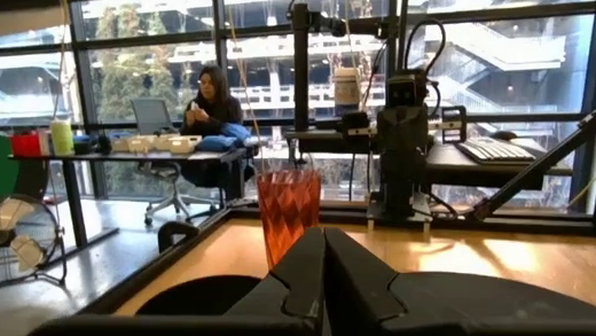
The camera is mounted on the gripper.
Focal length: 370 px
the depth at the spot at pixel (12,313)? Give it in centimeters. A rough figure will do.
198 cm
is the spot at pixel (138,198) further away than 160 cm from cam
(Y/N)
Y
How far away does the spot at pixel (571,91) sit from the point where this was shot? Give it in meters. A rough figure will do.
2.90 m
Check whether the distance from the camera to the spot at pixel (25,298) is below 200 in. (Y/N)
Y
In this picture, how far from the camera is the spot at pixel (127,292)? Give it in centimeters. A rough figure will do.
50 cm
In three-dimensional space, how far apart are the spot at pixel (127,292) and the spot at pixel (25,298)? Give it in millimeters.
2232 mm
